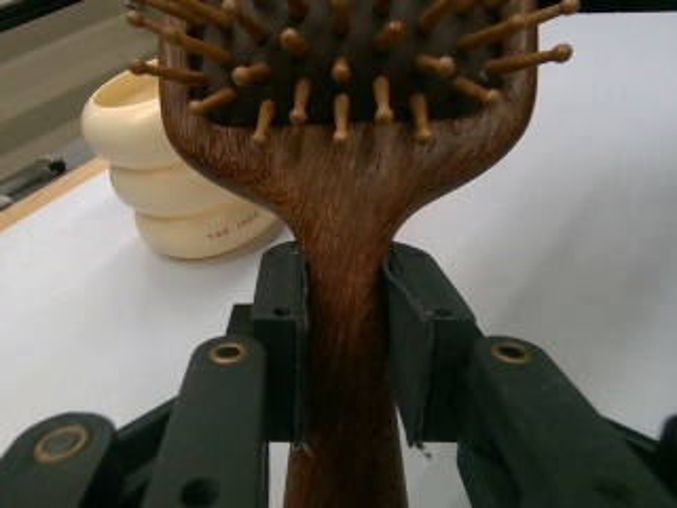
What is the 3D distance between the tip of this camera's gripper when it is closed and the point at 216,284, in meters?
0.162

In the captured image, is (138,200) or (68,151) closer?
(138,200)

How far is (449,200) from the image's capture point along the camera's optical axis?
0.280 m

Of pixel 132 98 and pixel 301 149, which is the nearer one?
pixel 301 149

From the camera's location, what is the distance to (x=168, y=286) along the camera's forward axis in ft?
0.873

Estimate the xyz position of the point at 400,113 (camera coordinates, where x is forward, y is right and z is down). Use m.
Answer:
(0.086, 0.011, -0.026)

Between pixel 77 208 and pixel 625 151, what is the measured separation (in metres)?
0.393

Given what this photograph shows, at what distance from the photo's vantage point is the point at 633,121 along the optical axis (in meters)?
0.306

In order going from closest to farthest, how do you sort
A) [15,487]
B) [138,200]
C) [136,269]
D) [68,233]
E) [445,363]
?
[15,487], [445,363], [138,200], [136,269], [68,233]

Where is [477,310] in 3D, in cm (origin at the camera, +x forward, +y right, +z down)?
(21.6, 6.2, 2.6)

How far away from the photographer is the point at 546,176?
0.921 feet

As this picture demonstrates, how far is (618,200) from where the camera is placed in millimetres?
254

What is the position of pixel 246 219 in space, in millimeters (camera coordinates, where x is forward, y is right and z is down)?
(263, -54, -20)

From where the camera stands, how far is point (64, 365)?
233 mm

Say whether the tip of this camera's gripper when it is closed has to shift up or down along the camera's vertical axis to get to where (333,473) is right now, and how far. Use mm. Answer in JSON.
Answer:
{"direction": "down", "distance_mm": 32}

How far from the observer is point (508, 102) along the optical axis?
0.282ft

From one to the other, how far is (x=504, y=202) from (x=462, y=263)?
0.056 meters

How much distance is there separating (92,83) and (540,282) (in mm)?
1450

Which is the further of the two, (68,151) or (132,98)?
(68,151)

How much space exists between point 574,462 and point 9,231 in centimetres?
42.5

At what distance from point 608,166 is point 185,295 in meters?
0.254

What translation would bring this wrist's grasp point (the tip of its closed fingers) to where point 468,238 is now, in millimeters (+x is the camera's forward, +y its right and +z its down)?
(138, 70, -16)

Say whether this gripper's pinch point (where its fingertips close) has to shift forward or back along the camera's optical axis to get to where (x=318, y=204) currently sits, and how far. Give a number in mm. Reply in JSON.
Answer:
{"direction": "back", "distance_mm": 28}

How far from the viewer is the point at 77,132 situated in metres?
1.316

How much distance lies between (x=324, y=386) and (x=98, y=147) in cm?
21.0

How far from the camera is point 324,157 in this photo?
0.086 metres

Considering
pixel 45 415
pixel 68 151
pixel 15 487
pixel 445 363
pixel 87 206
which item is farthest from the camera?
pixel 68 151
